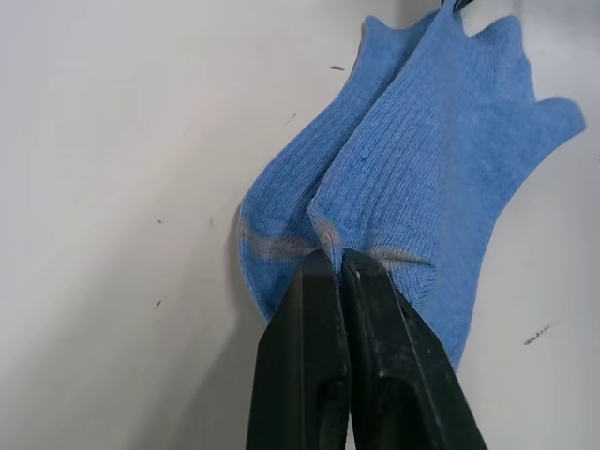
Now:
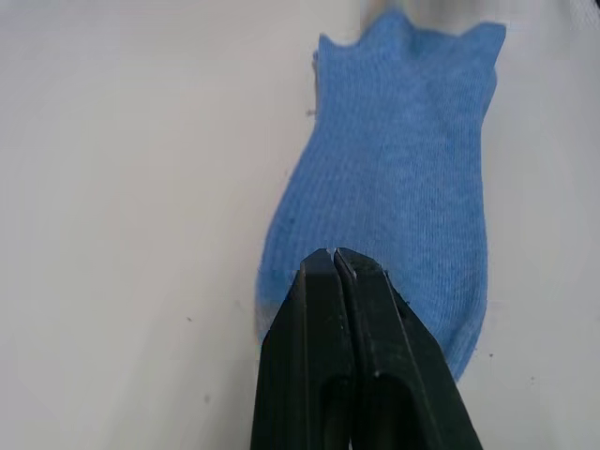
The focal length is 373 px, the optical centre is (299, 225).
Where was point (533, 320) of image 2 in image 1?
[474, 324]
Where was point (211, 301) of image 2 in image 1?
[187, 211]
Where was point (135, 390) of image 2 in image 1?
[84, 271]
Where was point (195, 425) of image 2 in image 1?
[140, 323]
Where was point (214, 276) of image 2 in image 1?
[196, 188]
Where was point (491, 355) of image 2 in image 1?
hidden
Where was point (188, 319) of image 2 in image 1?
[159, 221]
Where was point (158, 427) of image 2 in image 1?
[101, 314]
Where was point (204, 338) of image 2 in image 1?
[170, 245]
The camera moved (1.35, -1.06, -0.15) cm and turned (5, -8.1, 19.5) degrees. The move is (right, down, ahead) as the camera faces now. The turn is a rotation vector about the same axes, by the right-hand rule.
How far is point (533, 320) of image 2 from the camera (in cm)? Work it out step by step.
Same point in image 1: (474, 324)
Lens distortion: small
Without the rotation = (474, 324) rotated by (-5, 8.1, -19.5) degrees = (580, 288)
Parallax in x = 580 - 533 = 47 px
Pixels from centre = 580 - 299 = 281 px
Depth = (focal length * move right - pixels from centre * move ahead) / parallax = (373 * 1.35 - 281 * (-0.15)) / 47 = (503.55 - (-42.15)) / 47 = 545.7 / 47 = 11.6 cm
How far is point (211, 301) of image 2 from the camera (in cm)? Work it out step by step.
Same point in image 1: (187, 211)
Lens distortion: small
Without the rotation = (187, 211) rotated by (-5, 8.1, -19.5) degrees = (248, 271)
Parallax in x = 248 - 211 = 37 px
Pixels from centre = 248 - 299 = -51 px
Depth = (focal length * move right - pixels from centre * move ahead) / parallax = (373 * 1.35 - (-51) * (-0.15)) / 37 = (503.55 - 7.65) / 37 = 495.9 / 37 = 13.4 cm
